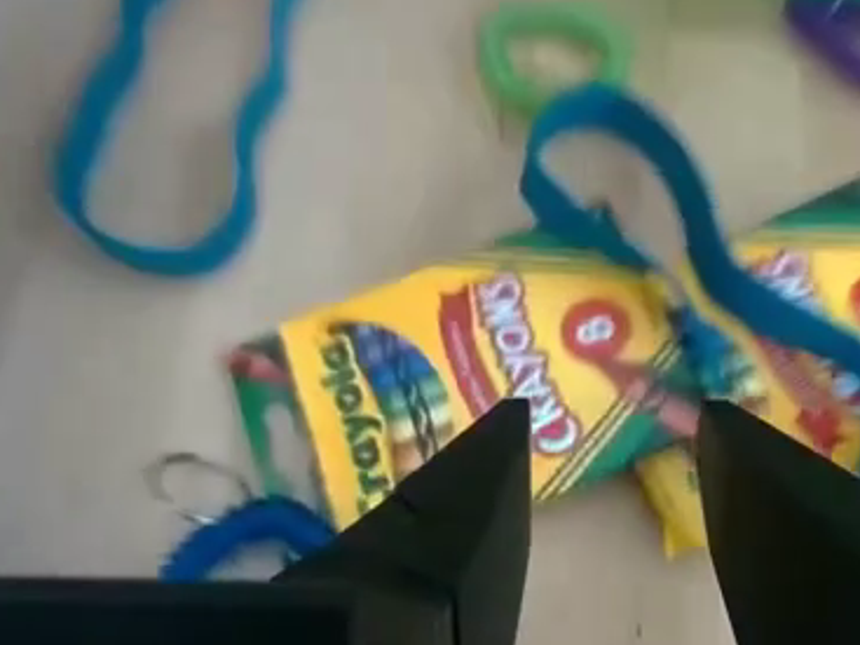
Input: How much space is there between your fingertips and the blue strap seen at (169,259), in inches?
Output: around 6.4 inches
